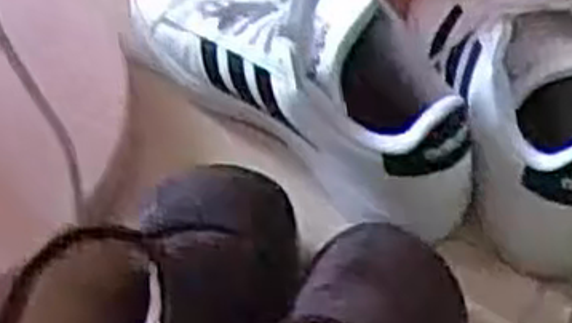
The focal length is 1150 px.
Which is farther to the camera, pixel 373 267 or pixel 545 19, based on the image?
pixel 545 19

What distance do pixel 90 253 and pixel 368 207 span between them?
24.8 centimetres

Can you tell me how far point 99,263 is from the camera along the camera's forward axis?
1.717 ft

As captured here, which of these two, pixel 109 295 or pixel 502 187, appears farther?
pixel 502 187

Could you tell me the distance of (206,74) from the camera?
0.758 meters

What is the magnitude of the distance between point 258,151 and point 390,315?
0.180 meters

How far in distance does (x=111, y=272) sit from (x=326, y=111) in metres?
0.218

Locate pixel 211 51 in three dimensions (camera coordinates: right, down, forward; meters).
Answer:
(-0.048, -0.071, 0.749)

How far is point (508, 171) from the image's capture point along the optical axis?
0.696 metres

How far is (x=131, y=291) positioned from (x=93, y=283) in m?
0.018

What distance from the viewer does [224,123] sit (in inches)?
30.26

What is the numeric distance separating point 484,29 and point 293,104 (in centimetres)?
13.3

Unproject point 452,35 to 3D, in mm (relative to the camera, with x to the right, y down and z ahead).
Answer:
(113, -85, 781)

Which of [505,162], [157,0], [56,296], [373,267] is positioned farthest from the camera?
[157,0]

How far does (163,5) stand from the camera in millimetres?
805

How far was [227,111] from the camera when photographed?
0.765 m

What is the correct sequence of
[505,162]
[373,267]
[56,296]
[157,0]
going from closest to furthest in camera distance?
[56,296] → [373,267] → [505,162] → [157,0]

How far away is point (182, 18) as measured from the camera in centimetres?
76.3

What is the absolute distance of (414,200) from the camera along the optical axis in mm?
720

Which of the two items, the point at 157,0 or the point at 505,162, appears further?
the point at 157,0

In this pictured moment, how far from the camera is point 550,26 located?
0.734 metres

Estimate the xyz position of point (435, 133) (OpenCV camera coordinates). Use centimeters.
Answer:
(8.7, -1.6, 66.8)

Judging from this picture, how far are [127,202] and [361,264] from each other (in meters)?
0.173
